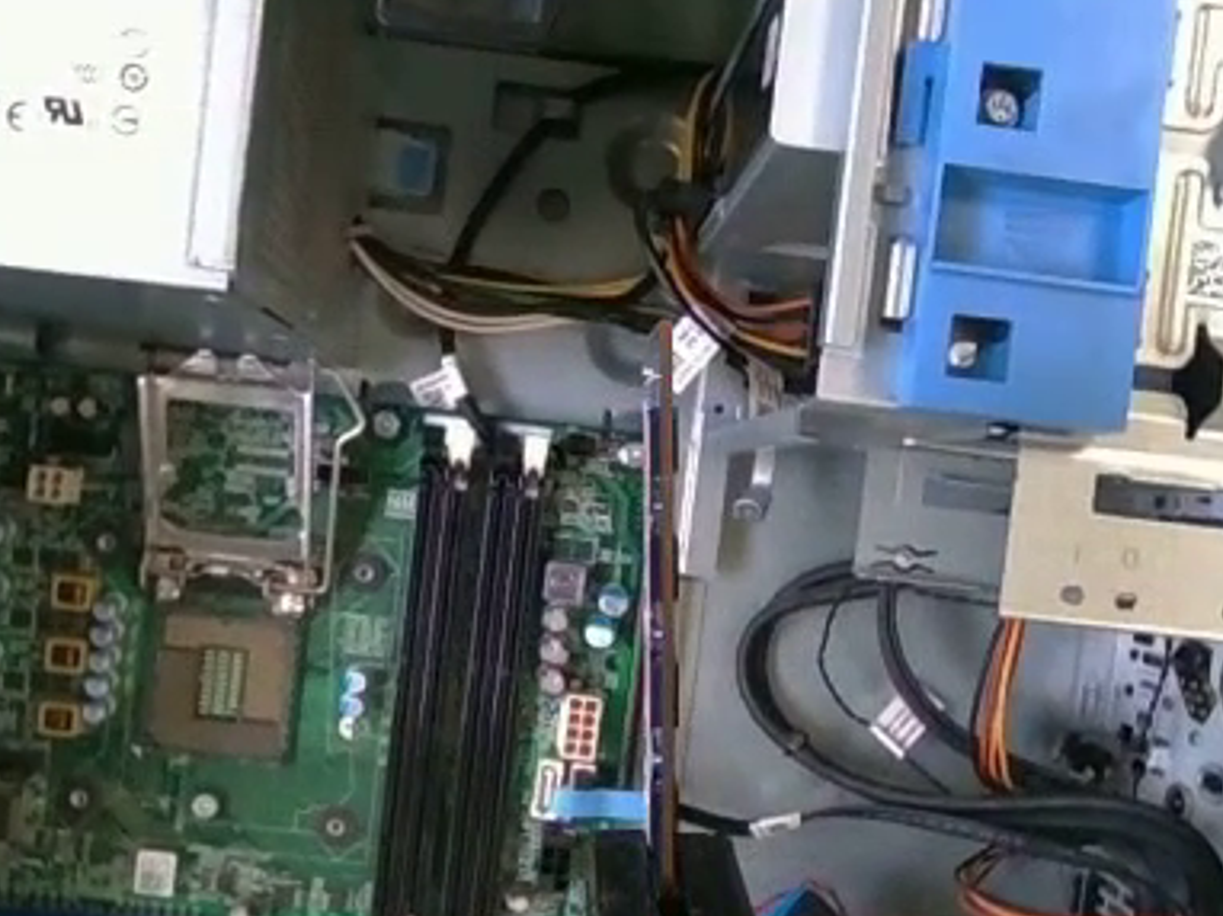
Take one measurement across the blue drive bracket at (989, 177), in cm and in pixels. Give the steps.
Actual size ≈ 4.3 cm
Edges: (901, 167), (1152, 198)
Size in pixels = √((1152 - 901)² + (198 - 167)²) = 253 px
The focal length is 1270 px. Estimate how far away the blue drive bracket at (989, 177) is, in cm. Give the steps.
Distance = focal length × actual size / size in pixels = 1270 × 4.3 / 253 = 21.6 cm
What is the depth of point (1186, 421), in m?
0.228
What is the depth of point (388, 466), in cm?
36.6
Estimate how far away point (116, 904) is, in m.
0.368
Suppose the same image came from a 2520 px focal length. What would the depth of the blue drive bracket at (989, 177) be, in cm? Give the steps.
Distance = focal length × actual size / size in pixels = 2520 × 4.3 / 253 = 42.8 cm
